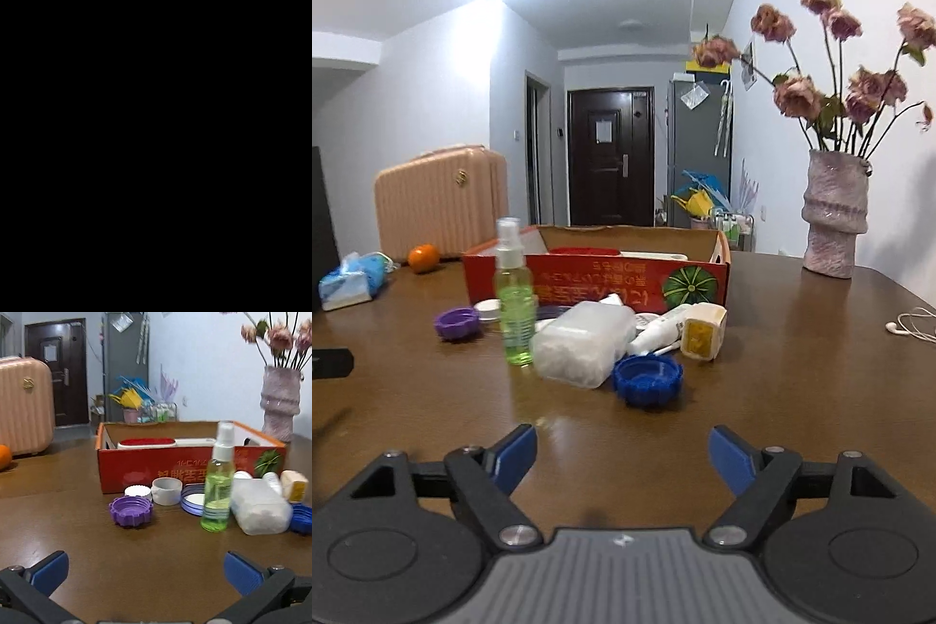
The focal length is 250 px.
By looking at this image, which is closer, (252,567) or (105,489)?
(252,567)

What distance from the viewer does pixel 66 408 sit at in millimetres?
4406

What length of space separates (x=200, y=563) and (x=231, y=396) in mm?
1294

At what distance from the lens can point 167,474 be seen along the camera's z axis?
1.233ft

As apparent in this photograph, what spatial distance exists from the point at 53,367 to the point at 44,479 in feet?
14.46

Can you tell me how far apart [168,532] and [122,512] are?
0.06 m

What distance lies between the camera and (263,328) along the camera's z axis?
1.815 ft

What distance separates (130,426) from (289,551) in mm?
419

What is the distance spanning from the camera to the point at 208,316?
56.58 inches

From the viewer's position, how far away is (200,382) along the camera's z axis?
5.610 ft

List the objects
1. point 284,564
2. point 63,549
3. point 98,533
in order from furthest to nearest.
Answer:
point 98,533, point 63,549, point 284,564

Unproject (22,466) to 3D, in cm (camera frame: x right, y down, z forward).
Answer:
(-28.7, -0.9, 49.4)

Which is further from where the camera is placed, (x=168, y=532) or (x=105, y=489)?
(x=105, y=489)

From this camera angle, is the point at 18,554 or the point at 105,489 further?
the point at 105,489

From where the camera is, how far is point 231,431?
0.824 feet

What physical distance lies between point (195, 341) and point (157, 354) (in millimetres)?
945

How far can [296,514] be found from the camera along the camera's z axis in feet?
0.93

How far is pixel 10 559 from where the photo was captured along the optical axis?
224mm

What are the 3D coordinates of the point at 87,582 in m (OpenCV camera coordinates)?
(-0.062, 0.103, 0.207)

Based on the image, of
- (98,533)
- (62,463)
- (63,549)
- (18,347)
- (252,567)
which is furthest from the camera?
(18,347)

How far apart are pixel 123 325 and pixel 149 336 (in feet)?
1.15

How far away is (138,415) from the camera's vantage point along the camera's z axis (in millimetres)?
2550

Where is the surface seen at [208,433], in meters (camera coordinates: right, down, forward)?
(0.125, -0.084, 0.595)
